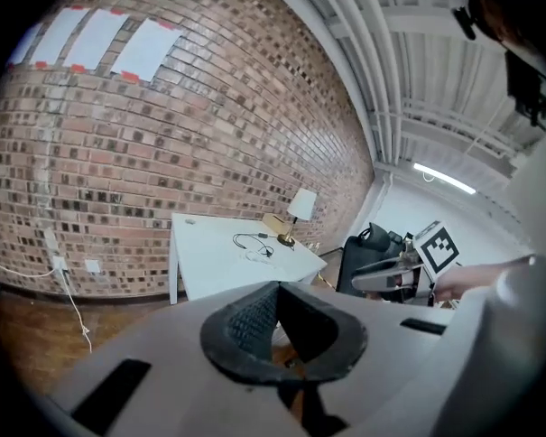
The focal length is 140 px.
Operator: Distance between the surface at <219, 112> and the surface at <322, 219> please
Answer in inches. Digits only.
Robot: 71.5
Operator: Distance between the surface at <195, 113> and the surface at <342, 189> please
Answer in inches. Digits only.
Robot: 80.7
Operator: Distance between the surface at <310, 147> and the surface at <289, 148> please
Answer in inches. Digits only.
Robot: 10.4
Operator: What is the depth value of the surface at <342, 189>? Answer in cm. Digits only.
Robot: 194.5
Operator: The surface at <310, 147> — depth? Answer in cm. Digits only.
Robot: 110.7
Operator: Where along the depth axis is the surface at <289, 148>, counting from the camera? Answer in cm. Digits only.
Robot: 97.2
